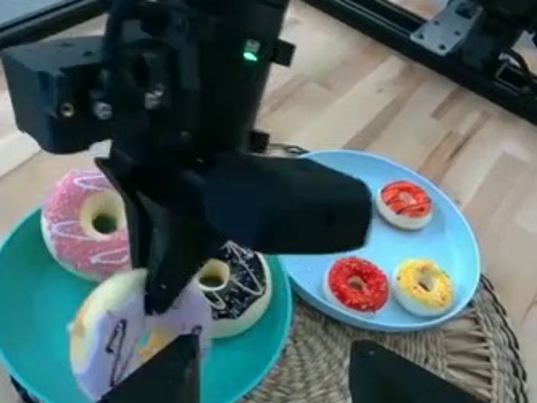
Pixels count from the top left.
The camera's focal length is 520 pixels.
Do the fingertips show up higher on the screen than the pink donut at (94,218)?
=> no
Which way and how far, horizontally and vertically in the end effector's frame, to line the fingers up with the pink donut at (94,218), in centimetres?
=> 10.4cm left and 3.1cm down
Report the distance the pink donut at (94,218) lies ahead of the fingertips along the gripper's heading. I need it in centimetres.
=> ~23.9cm
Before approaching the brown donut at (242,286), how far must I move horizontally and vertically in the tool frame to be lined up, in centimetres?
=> 0.6cm left and 7.2cm down
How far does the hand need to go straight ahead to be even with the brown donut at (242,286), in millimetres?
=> ~221mm
